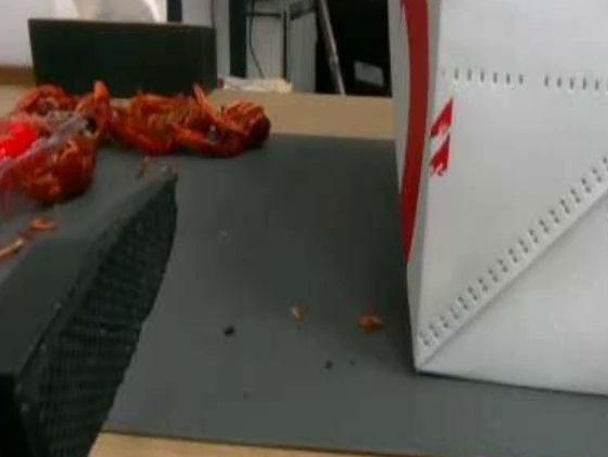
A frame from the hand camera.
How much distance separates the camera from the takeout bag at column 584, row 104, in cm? 18.5 cm
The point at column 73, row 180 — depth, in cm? 41.3 cm
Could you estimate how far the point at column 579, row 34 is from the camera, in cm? 18.0 cm
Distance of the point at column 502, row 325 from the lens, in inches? 8.3 in
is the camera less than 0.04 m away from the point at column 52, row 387 no
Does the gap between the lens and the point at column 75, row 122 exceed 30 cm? yes
